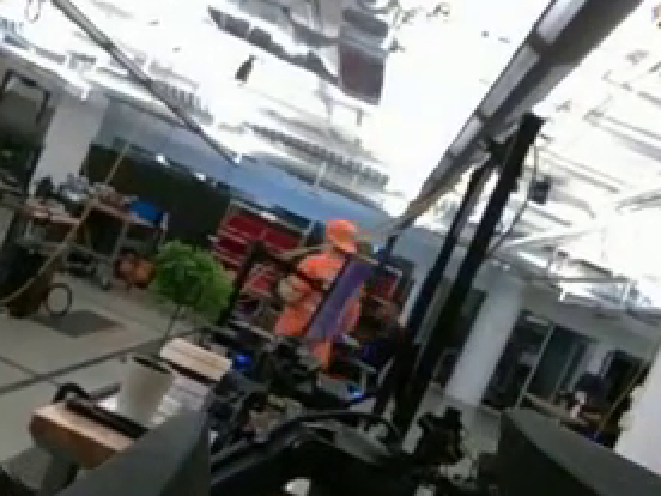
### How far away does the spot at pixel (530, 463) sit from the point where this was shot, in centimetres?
9.4

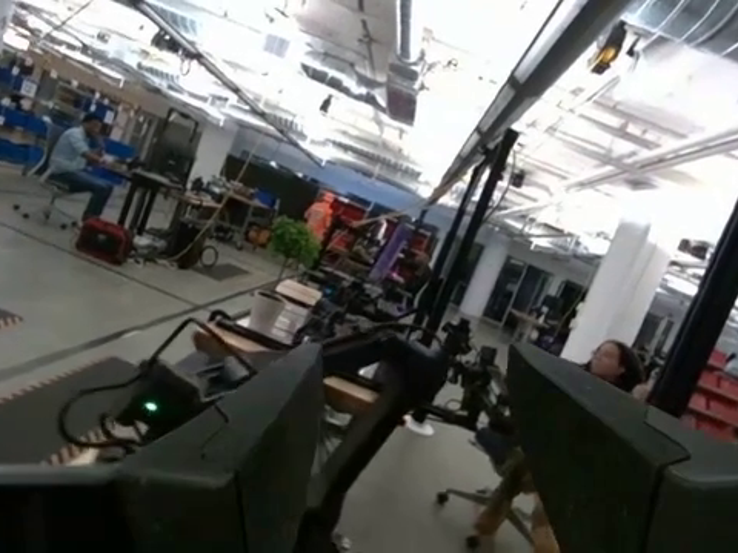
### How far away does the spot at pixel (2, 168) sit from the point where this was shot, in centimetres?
565.5

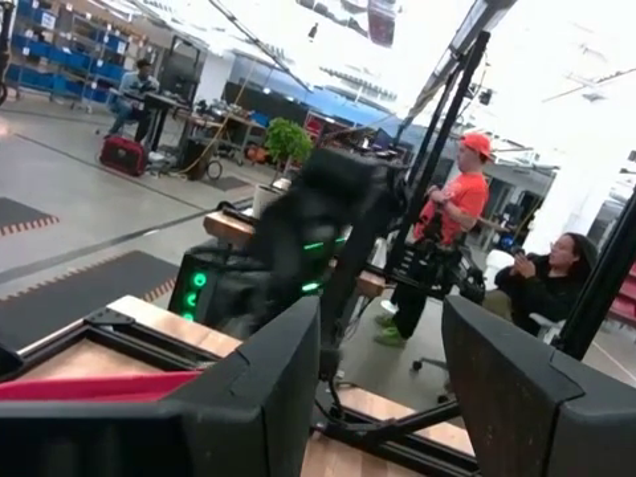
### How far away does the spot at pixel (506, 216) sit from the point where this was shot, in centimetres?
522.2

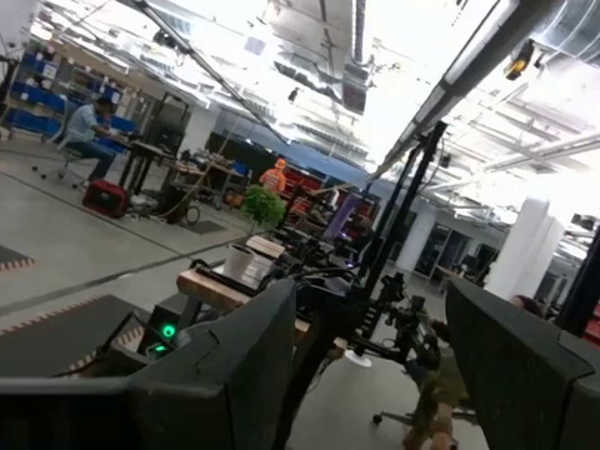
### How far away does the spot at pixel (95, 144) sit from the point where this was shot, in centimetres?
582.6

